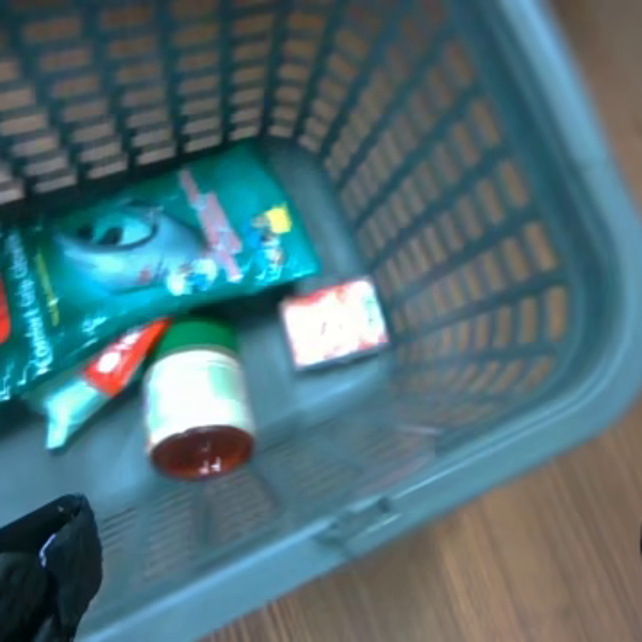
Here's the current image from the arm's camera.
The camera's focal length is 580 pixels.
If a hook dragged the green-lidded jar seen at <197, 409> horizontally until it lined up with the picture's centre, would it move right or left? right
Gripper shoves the green-lidded jar seen at <197, 409> sideways, camera view: which way does it go, right or left? left
